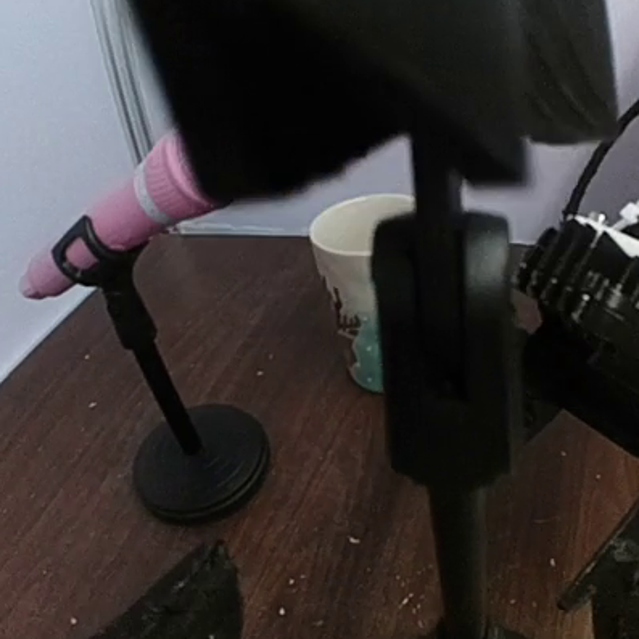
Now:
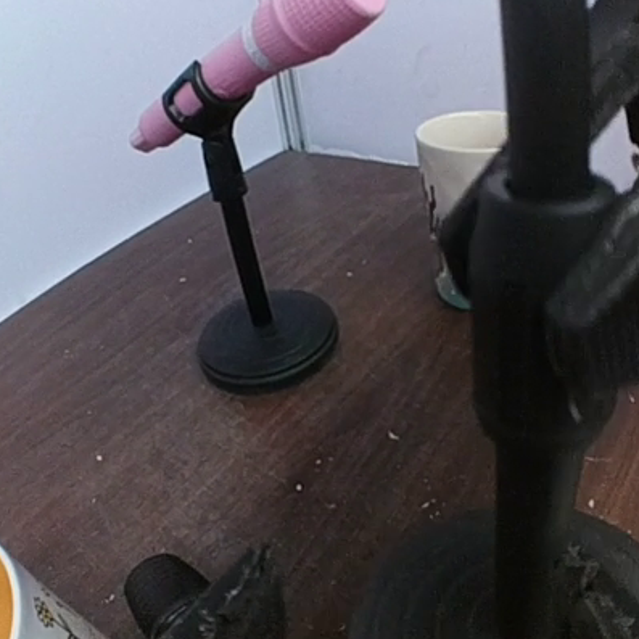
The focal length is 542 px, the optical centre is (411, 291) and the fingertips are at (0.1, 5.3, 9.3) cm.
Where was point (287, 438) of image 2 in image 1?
[254, 564]
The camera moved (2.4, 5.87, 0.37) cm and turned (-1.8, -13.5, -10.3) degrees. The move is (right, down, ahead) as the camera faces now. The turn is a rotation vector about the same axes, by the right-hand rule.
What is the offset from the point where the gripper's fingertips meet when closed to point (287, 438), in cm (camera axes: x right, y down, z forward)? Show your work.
Match in image 1: (254, 564)
Lens distortion: too large to triangulate
Estimated depth ~ 33.3 cm
Right of the camera ~ -8.0 cm
Down from the camera ~ 9.4 cm
From the fingertips = (right, down, depth) - fingertips = (-8.0, 9.4, 33.3) - (0.1, 5.3, 9.3) = (-8.1, 4.1, 24.0) cm
Between the fingers? no
